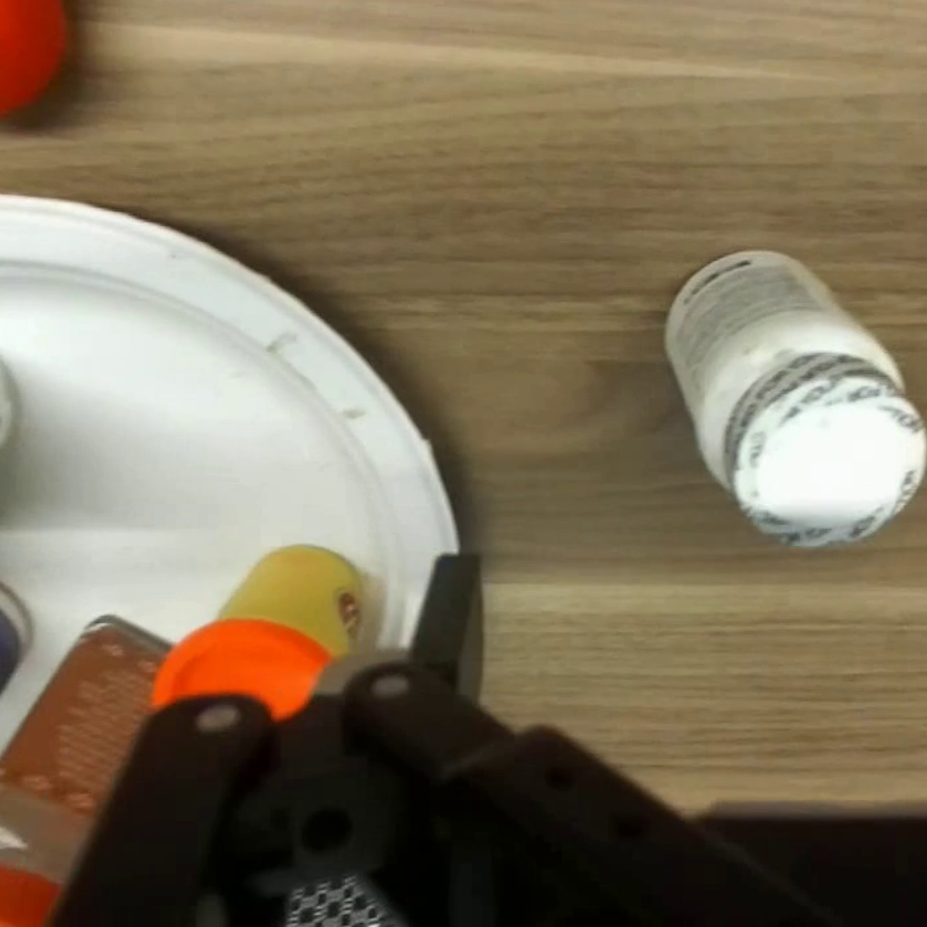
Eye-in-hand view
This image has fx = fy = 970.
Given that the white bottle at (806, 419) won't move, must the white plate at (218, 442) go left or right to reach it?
Right
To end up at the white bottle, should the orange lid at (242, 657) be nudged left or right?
Right
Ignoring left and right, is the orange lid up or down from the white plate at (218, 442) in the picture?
Down
